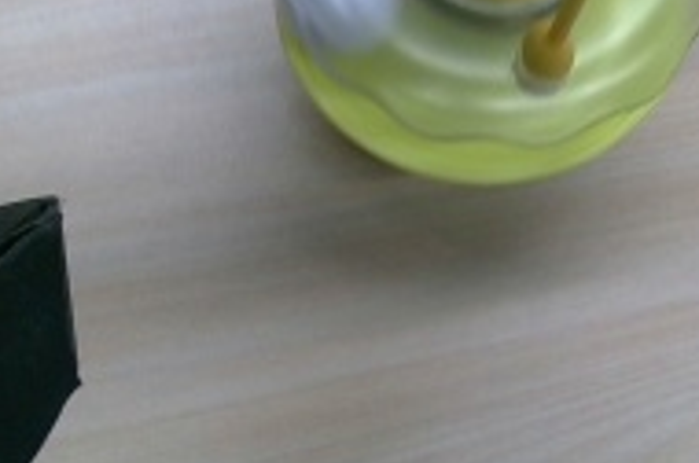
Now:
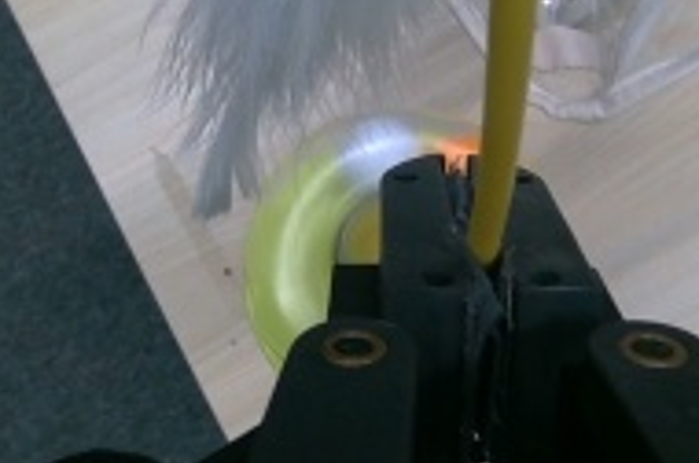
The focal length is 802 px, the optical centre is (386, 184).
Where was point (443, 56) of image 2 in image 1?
out of view
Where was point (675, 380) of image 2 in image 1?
on the gripper
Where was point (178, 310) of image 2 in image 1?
out of view
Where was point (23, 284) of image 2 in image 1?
out of view
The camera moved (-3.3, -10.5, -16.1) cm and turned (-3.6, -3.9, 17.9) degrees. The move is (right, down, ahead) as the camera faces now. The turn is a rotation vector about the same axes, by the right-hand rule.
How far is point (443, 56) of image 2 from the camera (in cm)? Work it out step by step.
In image 1: out of view, so can't triangulate
Depth by eye ~ 37.7 cm
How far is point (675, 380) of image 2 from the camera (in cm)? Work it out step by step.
In image 1: it moves with the camera, so can't triangulate
Depth by eye ~ 7.0 cm
